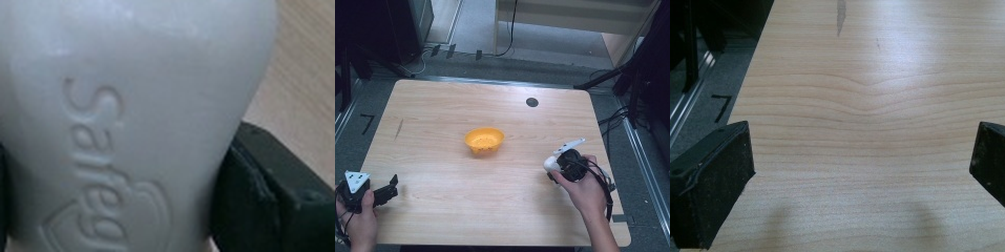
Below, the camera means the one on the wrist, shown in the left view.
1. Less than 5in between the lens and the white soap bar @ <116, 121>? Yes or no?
yes
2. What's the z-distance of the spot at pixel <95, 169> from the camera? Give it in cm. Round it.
8cm
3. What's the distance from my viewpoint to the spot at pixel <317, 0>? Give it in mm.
168mm
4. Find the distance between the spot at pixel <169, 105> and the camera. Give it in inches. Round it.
3in
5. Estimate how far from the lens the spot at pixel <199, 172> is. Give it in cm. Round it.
9cm
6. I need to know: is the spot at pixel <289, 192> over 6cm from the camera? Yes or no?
yes
